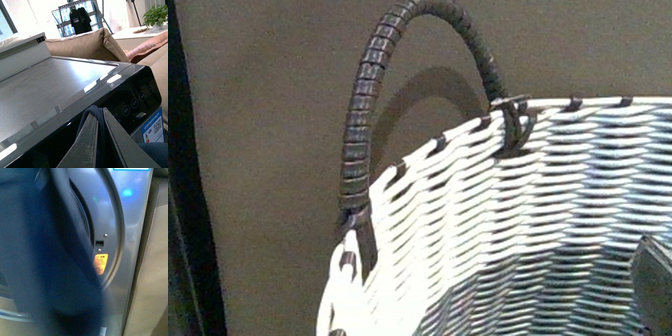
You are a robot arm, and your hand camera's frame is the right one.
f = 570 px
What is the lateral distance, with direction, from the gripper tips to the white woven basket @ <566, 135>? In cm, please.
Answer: 13.3 cm to the right
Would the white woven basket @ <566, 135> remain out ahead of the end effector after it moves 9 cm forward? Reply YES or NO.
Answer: YES
